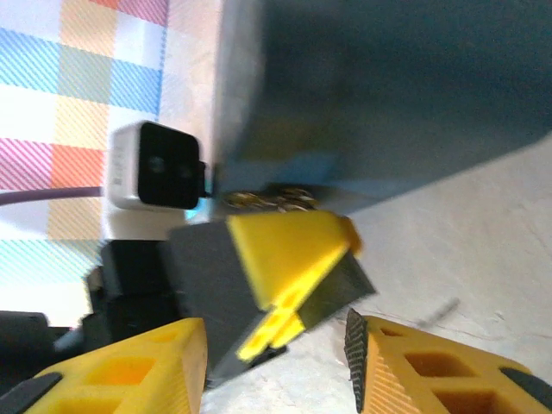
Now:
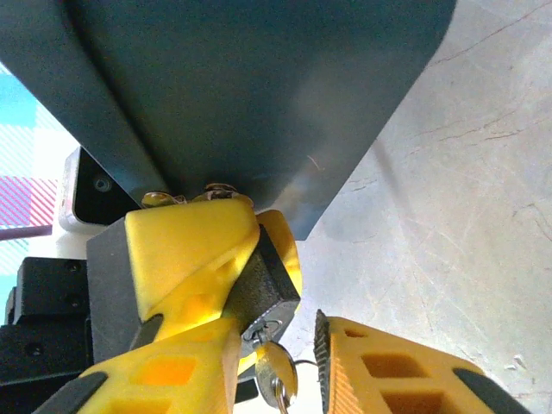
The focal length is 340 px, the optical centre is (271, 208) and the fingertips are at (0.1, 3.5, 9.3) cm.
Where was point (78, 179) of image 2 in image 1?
[139, 161]
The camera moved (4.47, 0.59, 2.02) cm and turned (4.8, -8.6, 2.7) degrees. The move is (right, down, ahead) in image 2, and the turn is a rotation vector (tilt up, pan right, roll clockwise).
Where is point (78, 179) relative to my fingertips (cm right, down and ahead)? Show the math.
Match in image 1: (139, 161)
Lens distortion: small
Corrected for the turn = (139, 161) rotated by (-4.8, 8.6, -2.7) degrees = (194, 196)
Parallax in x = 194 − 78 = 116 px
Pixels from centre = 194 − 271 = -77 px
Depth = (focal length × move right − pixels from centre × move ahead) / parallax = (340 × 4.47 − (-77) × 2.02) / 116 = (1519.8 − (-155.54)) / 116 = 1675.34 / 116 = 14.4 cm
Right of the camera ≈ -8.3 cm
Down from the camera ≈ -1.2 cm
From the fingertips = (right, down, depth) − fingertips = (-8.3, -1.2, 14.4) − (0.1, 3.5, 9.3) = (-8.4, -4.7, 5.1) cm
Is that point where the fingertips would close? no
